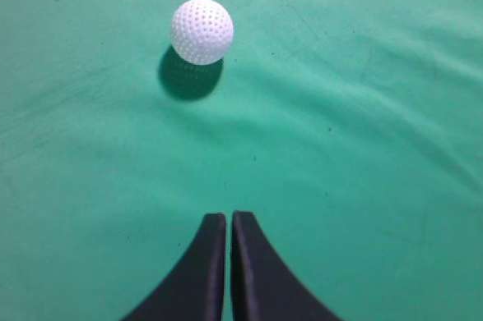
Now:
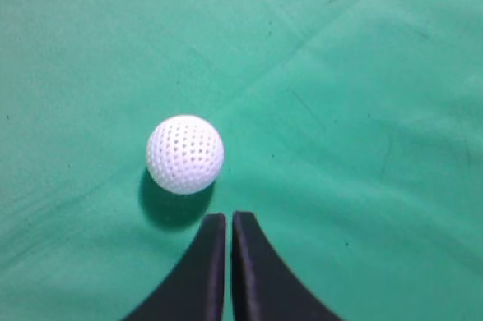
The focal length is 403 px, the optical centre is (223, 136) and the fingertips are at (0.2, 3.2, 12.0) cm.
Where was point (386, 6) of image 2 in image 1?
out of view
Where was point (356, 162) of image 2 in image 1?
[341, 66]
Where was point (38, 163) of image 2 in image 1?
[76, 38]
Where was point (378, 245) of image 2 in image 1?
[356, 132]
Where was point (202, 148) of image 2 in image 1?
[217, 22]
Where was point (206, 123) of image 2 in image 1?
[221, 7]
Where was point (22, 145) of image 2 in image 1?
[65, 22]
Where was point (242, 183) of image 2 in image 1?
[245, 72]
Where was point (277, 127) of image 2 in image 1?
[277, 33]
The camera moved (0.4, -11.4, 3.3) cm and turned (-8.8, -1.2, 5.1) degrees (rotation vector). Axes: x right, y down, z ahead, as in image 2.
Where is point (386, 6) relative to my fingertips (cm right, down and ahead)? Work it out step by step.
Match in image 1: out of view, so can't triangulate
Depth by eye ≈ 24.8 cm
Right of the camera = (x - centre x) × depth / focal length = (386 - 223) × 24.8 / 403 = 10.0 cm
Down from the camera = (y - centre y) × depth / focal length = (6 - 136) × 24.8 / 403 = -8.0 cm
Offset = (right, down, depth) - fingertips = (10.0, -8.0, 24.8) - (0.2, 3.2, 12.0) = (9.8, -11.2, 12.8) cm
Between the fingers? no
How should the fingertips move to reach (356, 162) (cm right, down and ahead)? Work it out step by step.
Match in image 1: (341, 66)
Lens distortion: small
With the camera's turn undone = (341, 66) rotated by (8.8, 1.2, -5.1) degrees = (346, -12)
Shift in y = -12 - 162 = -174 px
Pixels from centre = -12 - 136 = -148 px
Depth = (focal length × move down - pixels from centre × move ahead) / shift = (403 × (-11.4) - (-148) × 3.3) / (-174) = (-4594.2 - (-488.4)) / (-174) = -4105.8 / (-174) = 23.6 cm
Right of the camera = (x - centre x) × depth / focal length = (356 - 223) × 23.6 / 403 = 7.8 cm
Down from the camera = (y - centre y) × depth / focal length = (162 - 136) × 23.6 / 403 = 1.5 cm
Offset = (right, down, depth) - fingertips = (7.8, 1.5, 23.6) - (0.2, 3.2, 12.0) = (7.6, -1.7, 11.6) cm
Between the fingers? no
